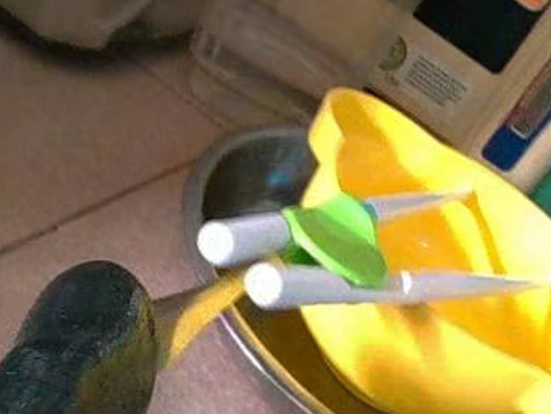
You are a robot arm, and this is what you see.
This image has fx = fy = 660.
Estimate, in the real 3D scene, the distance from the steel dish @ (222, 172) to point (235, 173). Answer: It comes to 1.0 centimetres.
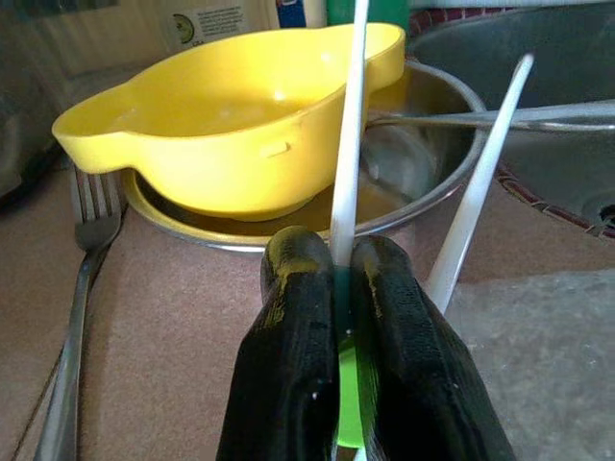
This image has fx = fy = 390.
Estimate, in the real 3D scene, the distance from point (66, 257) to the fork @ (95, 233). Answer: It comes to 1.7 centimetres.
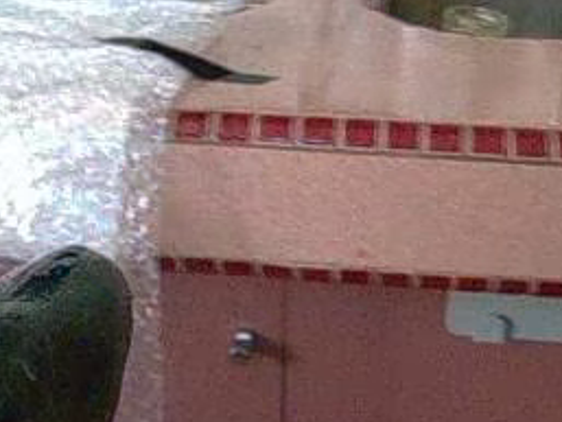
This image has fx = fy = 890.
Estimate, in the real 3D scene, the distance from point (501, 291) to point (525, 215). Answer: It comes to 4.5 centimetres.
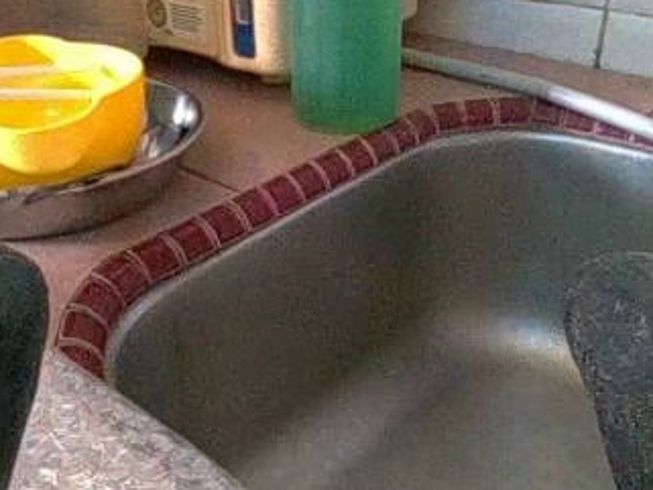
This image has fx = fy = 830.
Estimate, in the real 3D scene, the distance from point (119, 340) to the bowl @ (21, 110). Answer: It comes to 11.8 centimetres.
